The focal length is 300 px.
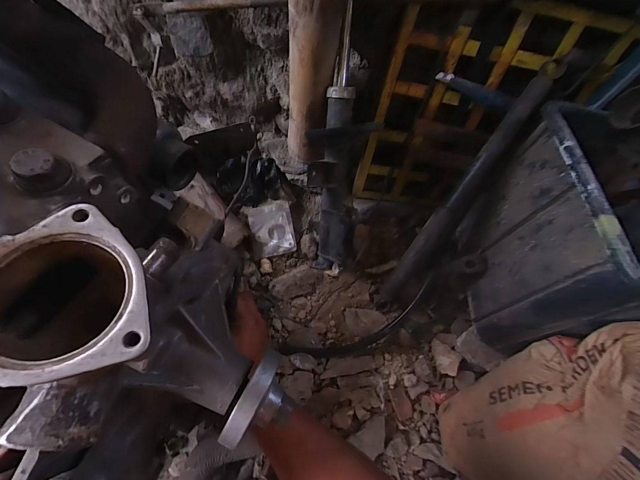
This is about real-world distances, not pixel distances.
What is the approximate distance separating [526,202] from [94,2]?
3.173 feet

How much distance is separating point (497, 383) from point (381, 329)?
0.232m

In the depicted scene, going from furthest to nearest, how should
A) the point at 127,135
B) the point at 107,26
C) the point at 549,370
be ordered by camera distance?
the point at 107,26 → the point at 549,370 → the point at 127,135

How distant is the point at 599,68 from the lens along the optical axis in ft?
2.094

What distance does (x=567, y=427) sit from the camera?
0.412 metres

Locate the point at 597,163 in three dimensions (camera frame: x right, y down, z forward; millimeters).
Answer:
(549, -152, 591)

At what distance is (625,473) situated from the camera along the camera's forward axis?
15.12 inches

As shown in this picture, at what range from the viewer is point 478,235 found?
0.692 metres

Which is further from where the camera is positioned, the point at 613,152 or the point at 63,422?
the point at 613,152

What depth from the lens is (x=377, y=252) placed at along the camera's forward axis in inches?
30.10

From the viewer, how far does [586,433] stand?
1.322 feet

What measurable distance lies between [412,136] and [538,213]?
12.02 inches

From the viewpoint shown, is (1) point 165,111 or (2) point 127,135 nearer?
(2) point 127,135

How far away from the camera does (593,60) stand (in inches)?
21.47

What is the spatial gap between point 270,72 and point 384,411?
81.8 cm

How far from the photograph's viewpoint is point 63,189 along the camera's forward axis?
170 mm

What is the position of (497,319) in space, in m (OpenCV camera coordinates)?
(0.344, 0.155, 0.578)

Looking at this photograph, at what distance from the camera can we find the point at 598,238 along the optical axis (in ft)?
1.331

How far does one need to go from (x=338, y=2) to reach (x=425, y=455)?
82.9 cm

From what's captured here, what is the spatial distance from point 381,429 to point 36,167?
663 millimetres

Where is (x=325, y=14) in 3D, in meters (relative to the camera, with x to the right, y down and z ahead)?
(0.008, -0.366, 0.483)

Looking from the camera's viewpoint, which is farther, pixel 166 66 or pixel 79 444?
pixel 166 66

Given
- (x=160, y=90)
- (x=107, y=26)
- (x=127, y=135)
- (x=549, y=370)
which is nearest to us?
(x=127, y=135)
